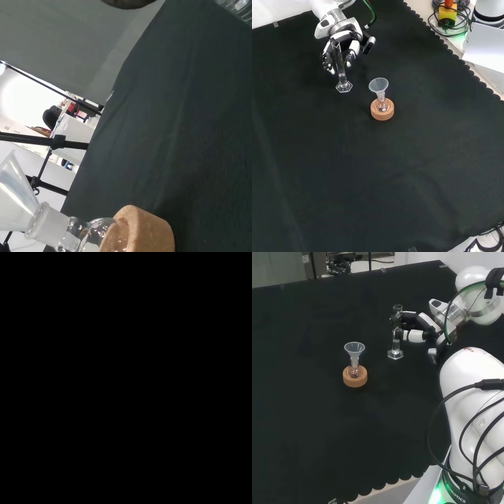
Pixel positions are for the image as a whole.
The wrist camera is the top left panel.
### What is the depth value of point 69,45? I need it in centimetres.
133.7 centimetres

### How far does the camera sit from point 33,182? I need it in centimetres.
100.7 centimetres

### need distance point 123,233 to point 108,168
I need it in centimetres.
28.3 centimetres

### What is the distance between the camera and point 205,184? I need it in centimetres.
22.4 centimetres

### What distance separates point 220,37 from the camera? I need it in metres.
0.339 metres

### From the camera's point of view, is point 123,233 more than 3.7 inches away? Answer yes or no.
yes

